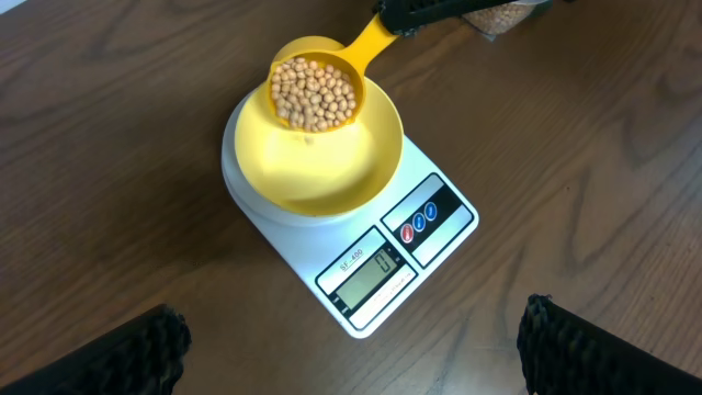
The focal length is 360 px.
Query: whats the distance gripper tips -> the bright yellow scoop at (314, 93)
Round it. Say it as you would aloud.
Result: Seven inches
